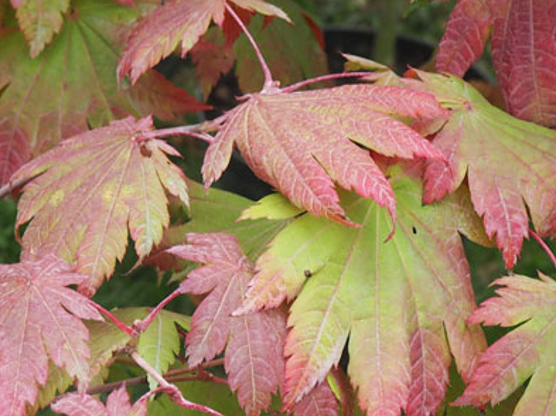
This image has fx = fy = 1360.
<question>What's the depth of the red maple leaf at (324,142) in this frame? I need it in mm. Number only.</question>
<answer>553</answer>
